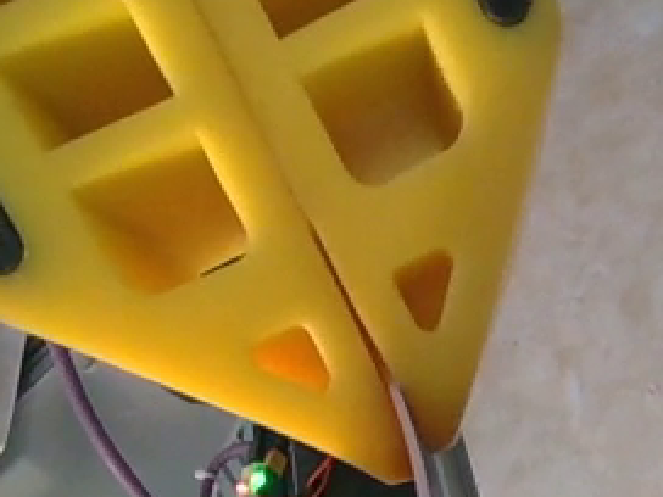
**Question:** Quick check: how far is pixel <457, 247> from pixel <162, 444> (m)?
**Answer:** about 0.583 m

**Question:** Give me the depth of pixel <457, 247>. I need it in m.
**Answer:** about 0.075 m

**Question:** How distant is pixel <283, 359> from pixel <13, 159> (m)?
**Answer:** about 0.025 m

